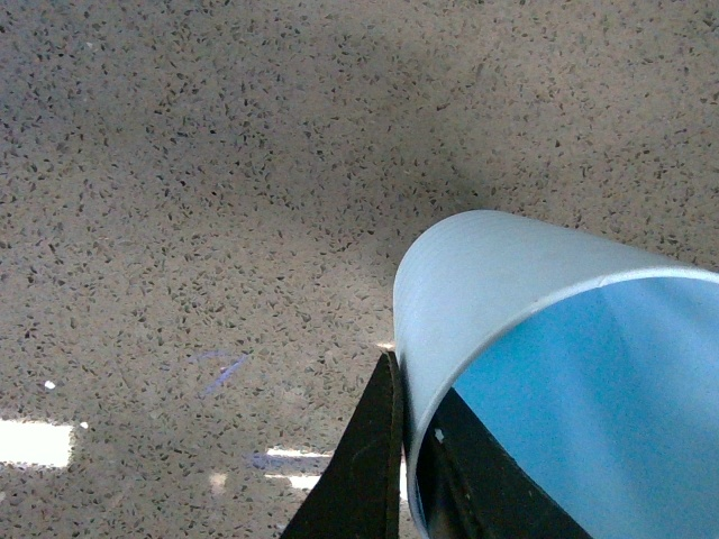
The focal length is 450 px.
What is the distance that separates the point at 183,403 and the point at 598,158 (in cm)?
20.6

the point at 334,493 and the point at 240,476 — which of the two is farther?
the point at 240,476

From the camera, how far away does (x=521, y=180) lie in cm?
19.2

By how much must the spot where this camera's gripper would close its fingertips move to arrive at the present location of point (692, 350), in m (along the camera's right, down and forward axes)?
(0.074, -0.003, 0.008)

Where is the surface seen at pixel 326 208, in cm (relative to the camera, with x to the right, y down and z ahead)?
(-1.3, -2.8, 18.4)

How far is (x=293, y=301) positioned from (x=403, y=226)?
5.6cm

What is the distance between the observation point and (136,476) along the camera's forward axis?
184 mm

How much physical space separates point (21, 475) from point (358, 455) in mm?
184

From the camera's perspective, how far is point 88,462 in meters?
0.182

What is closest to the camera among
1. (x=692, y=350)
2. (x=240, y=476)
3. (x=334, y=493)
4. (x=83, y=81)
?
(x=334, y=493)

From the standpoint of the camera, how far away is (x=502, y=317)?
7.2cm

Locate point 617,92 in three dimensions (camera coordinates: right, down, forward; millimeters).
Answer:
(113, -80, 194)

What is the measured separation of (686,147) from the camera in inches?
7.86

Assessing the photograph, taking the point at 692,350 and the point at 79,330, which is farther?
the point at 79,330

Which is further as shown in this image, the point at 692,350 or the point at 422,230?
the point at 422,230

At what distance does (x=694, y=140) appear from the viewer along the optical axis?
200mm

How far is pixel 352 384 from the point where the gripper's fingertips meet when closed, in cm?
9.4

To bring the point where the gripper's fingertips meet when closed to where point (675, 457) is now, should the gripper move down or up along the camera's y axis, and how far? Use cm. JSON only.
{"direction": "down", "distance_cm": 2.3}

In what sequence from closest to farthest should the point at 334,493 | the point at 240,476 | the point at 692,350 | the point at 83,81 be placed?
the point at 334,493 < the point at 692,350 < the point at 83,81 < the point at 240,476

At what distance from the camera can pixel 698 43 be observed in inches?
7.73

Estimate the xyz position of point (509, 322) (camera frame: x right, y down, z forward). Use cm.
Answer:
(2.3, 0.7, 7.0)

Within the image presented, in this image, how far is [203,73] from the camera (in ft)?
0.572

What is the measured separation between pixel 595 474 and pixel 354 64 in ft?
0.543

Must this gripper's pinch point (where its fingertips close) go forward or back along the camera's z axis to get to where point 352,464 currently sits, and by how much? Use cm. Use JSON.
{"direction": "back", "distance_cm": 3.5}

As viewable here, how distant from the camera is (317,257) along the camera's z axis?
18.5 cm

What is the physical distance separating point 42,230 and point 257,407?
0.109 m

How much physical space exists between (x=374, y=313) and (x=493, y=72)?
0.113 metres
